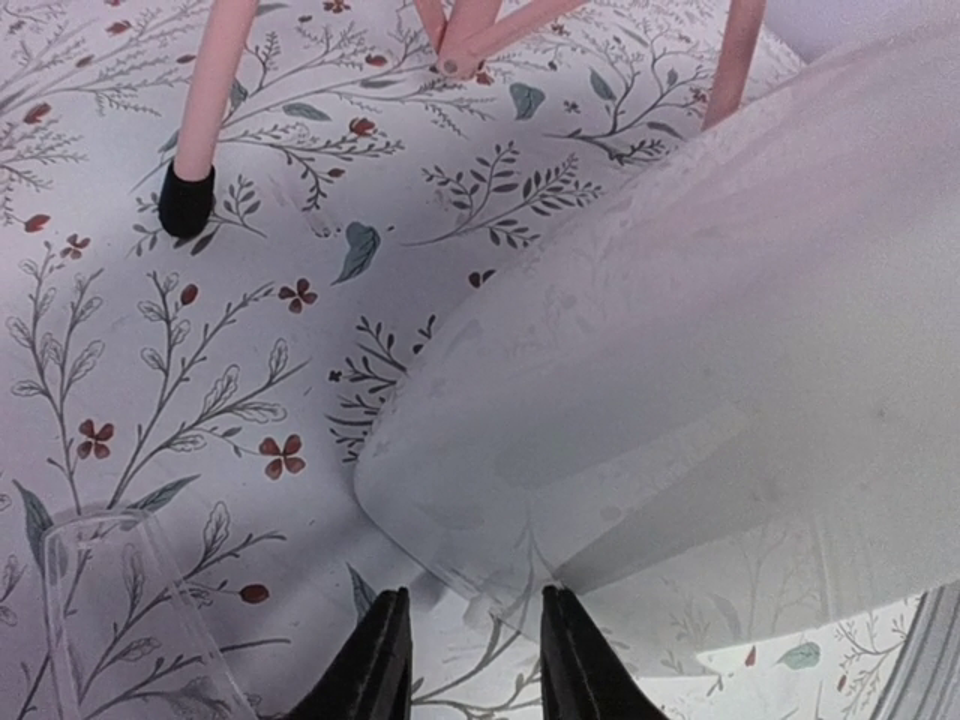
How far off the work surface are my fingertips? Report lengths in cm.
approx. 5.1 cm

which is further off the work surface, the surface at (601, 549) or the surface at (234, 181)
the surface at (601, 549)

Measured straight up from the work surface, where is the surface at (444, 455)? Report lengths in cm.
approx. 5.3 cm

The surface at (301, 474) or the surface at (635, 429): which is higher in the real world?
the surface at (635, 429)

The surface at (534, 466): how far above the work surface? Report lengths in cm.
approx. 7.0 cm

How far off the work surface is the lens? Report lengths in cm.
approx. 15.4 cm

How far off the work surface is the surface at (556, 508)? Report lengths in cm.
approx. 6.6 cm

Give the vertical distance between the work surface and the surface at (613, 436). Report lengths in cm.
approx. 8.8 cm

